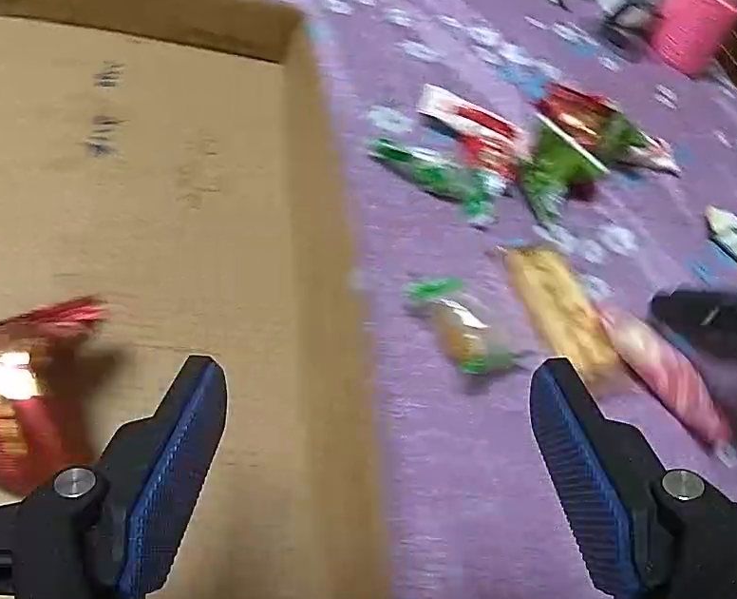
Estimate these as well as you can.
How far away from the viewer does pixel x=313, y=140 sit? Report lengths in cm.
25.1 cm.
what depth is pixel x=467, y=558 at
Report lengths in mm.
191 mm.
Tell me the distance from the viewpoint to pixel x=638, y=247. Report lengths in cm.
34.1 cm.
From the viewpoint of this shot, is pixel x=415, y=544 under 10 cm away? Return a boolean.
False
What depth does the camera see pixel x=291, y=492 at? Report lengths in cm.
18.4 cm.
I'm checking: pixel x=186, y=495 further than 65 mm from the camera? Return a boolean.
True
